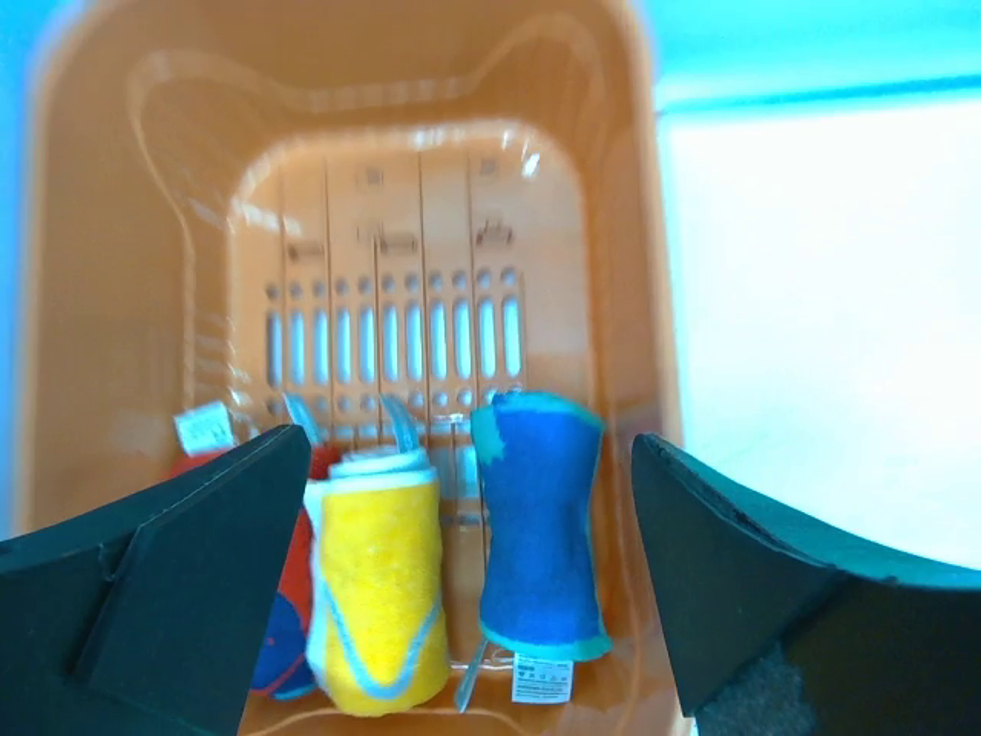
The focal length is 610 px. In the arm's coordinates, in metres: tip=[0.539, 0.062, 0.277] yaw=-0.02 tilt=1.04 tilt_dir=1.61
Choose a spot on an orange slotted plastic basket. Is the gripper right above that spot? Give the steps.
Orange slotted plastic basket: pixel (644, 276)
Spot straight below the gripper: (514, 457)
Error right in the image ≈ 0.059 m
Error up in the image ≈ 0.073 m
Image right, in the arm's axes = (cos(yaw), sin(yaw)) = (cos(-0.02), sin(-0.02)) = (1.000, -0.020)
Image up, in the arm's axes = (-sin(yaw), cos(yaw)) = (0.020, 1.000)
Move = error right · image right + error up · image up = 0.059 · (1.000, -0.020) + 0.073 · (0.020, 1.000) = (0.060, 0.072) m
Target = tip + move = (0.539, 0.062) + (0.060, 0.072) = (0.599, 0.134) m
Length of the move = √(0.060² + 0.072²) = 0.094 m
Lined up (within 0.02 m)? 0.094 ≥ 0.02, so no
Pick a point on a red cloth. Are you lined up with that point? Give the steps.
Red cloth: pixel (288, 606)
Spot straight below the gripper: (514, 457)
Error right in the image ≈ -0.123 m
Error up in the image ≈ -0.083 m
Image right, in the arm's axes = (cos(yaw), sin(yaw)) = (cos(-0.02), sin(-0.02)) = (1.000, -0.020)
Image up, in the arm's axes = (-sin(yaw), cos(yaw)) = (0.020, 1.000)
Move = error right · image right + error up · image up = -0.123 · (1.000, -0.020) + (-0.083) · (0.020, 1.000) = (-0.125, -0.081) m
Target = tip + move = (0.539, 0.062) + (-0.125, -0.081) = (0.414, -0.019) m
Length of the move = √((-0.125)² + (-0.081)²) = 0.149 m
Lined up (within 0.02 m)? 0.149 ≥ 0.02, so no
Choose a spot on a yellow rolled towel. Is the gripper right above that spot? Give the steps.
Yellow rolled towel: pixel (376, 589)
Spot straight below the gripper: (514, 457)
Error right in the image ≈ -0.070 m
Error up in the image ≈ -0.068 m
Image right, in the arm's axes = (cos(yaw), sin(yaw)) = (cos(-0.02), sin(-0.02)) = (1.000, -0.020)
Image up, in the arm's axes = (-sin(yaw), cos(yaw)) = (0.020, 1.000)
Move = error right · image right + error up · image up = -0.070 · (1.000, -0.020) + (-0.068) · (0.020, 1.000) = (-0.071, -0.067) m
Target = tip + move = (0.539, 0.062) + (-0.071, -0.067) = (0.468, -0.005) m
Length of the move = √((-0.071)² + (-0.067)²) = 0.098 m
Lined up (within 0.02 m)? 0.098 ≥ 0.02, so no
